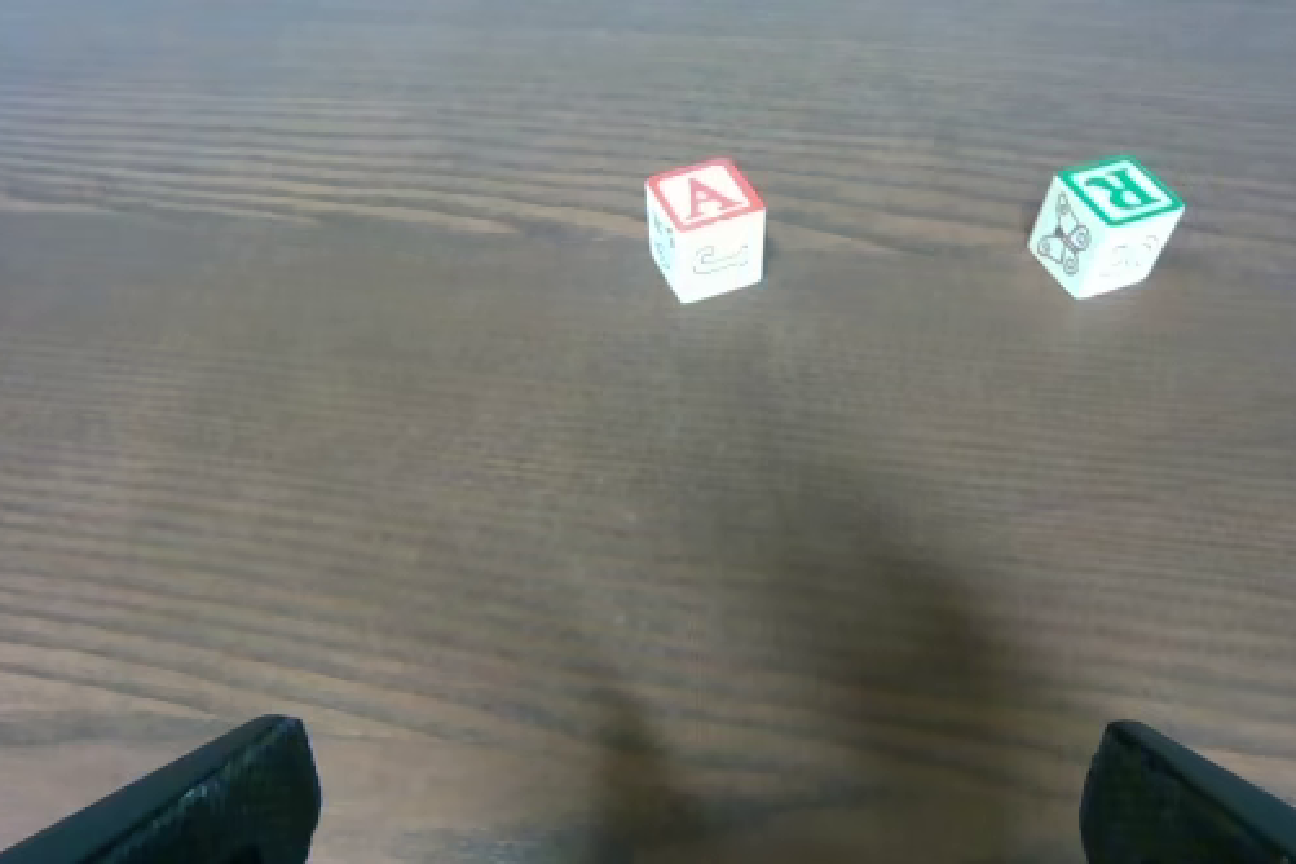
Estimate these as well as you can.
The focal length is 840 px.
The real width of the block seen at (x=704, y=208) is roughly 4 centimetres.
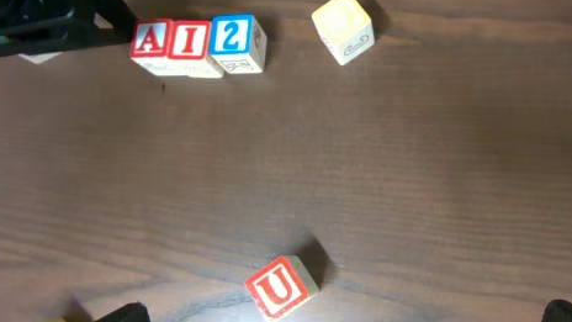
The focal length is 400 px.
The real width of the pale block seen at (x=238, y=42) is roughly 4 centimetres.
